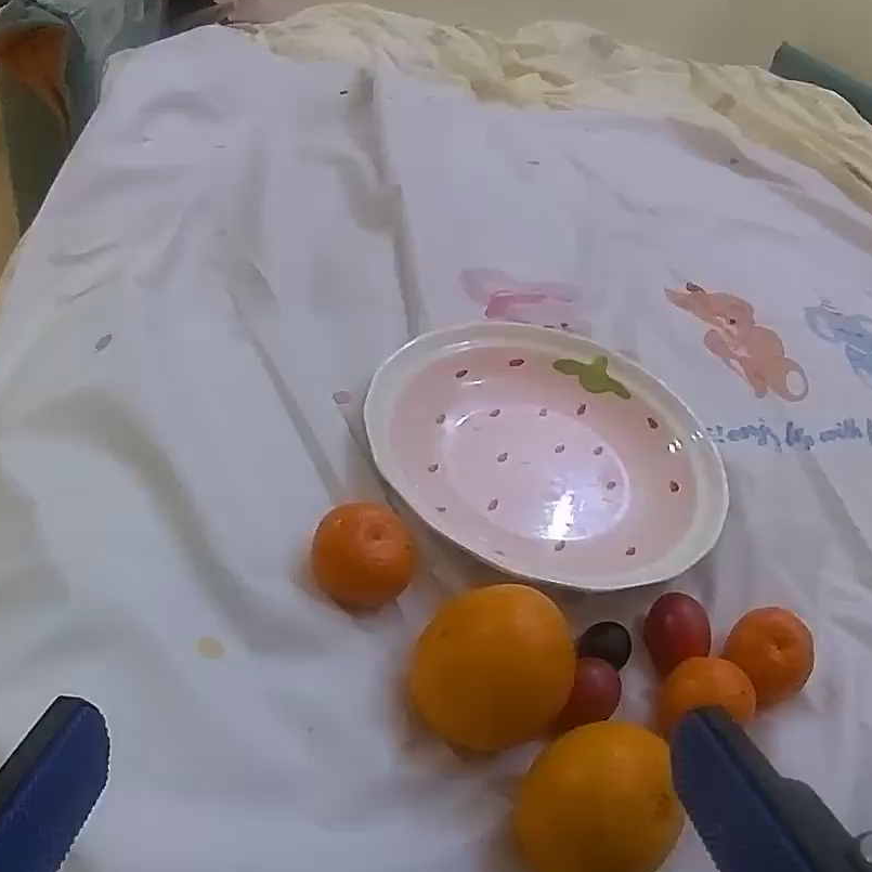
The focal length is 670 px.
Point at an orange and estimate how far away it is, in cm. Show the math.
Position in the image: (494, 659)
Endpoints: (411, 700), (570, 637)
Apparent size = √((570 - 411)² + (700 - 637)²) = 171 px
Real size ≈ 6.2 cm
Depth = focal length × real size / apparent size = 670 × 6.2 / 171 = 24.3 cm
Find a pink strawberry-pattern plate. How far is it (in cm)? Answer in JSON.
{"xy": [531, 443], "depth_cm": 37.0}
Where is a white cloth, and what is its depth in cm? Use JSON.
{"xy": [254, 223], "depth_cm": 45.2}
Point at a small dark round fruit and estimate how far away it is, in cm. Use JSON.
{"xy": [609, 639], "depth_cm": 27.5}
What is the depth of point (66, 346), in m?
0.327
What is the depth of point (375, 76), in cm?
62.6
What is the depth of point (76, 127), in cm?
42.2
